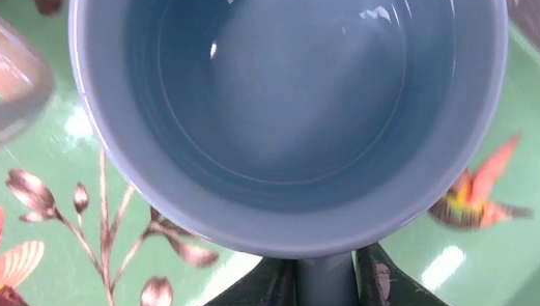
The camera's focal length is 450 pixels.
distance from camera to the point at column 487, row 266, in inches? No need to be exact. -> 8
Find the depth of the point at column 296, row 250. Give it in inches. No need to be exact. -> 4
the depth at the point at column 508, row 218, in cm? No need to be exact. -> 19
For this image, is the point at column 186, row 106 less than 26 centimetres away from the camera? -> Yes.
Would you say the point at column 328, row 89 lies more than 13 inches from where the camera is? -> No.
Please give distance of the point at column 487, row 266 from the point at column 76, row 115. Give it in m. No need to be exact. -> 0.19
